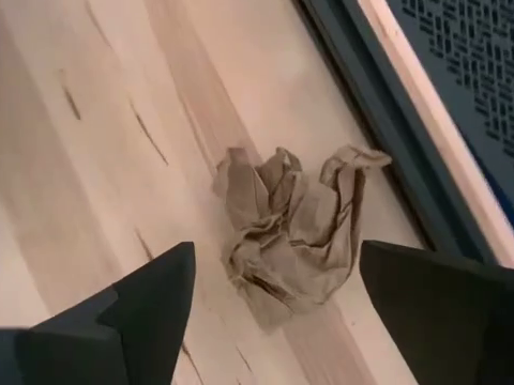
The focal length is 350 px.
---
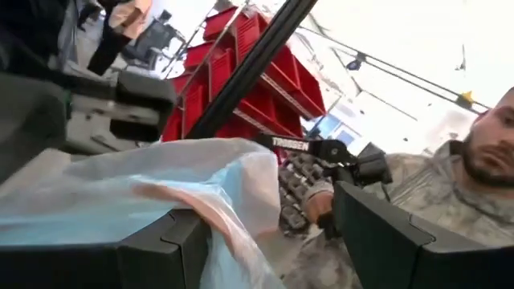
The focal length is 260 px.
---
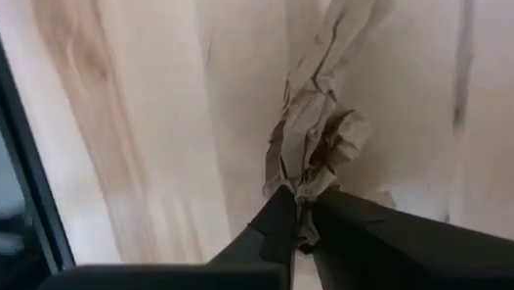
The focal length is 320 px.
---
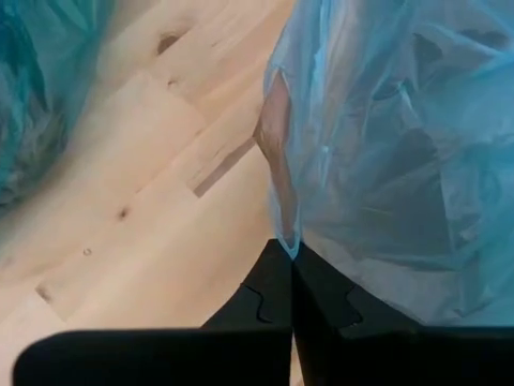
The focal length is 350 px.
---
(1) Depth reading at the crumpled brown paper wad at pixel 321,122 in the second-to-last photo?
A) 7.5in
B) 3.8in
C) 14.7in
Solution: B
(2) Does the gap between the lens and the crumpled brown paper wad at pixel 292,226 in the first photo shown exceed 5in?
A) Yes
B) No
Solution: A
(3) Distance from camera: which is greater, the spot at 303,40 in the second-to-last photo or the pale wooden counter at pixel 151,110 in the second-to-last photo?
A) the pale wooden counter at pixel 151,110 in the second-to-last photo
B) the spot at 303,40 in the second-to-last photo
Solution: A
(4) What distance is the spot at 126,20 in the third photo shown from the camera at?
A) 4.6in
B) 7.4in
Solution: A
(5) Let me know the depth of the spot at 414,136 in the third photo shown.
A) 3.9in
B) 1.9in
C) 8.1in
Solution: A
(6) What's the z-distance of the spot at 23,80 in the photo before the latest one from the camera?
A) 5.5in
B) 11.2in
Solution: A
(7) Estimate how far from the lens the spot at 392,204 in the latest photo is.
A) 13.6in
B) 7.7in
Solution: B
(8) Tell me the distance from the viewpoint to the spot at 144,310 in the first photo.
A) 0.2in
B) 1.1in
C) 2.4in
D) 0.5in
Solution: C
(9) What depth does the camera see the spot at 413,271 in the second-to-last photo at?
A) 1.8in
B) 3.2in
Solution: A
